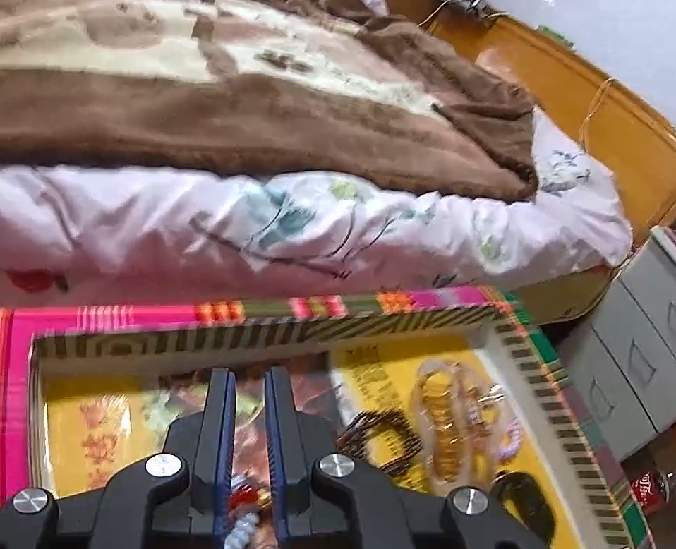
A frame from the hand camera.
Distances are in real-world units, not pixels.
Input: I'd like to know the distance between point (277, 163) and point (209, 189). Use a full sentence.
Output: The vector from point (277, 163) to point (209, 189) has a length of 11.5 cm.
Input: Nearer to camera: point (309, 346), or point (523, 423)? Use a full sentence.
Output: In the comparison between point (309, 346) and point (523, 423), the closer to the camera is point (309, 346).
Input: Need the farther of point (279, 456) and point (134, 452) from the camera. Use a full sentence.
Output: Between point (279, 456) and point (134, 452), the object deeper in the scene is point (134, 452).
Input: What depth would a depth sensor at the camera report for point (209, 189)? Use a full sentence.
Output: Point (209, 189) has a depth from the camera of 42.8 cm.
Input: I want to know how far point (451, 247) is from the camera. Use a full sentence.
Output: Point (451, 247) has a depth from the camera of 59.3 cm.
Input: Need depth of point (277, 163) from the camera. Use a full sentence.
Output: The z-distance from the camera to point (277, 163) is 51.4 cm.
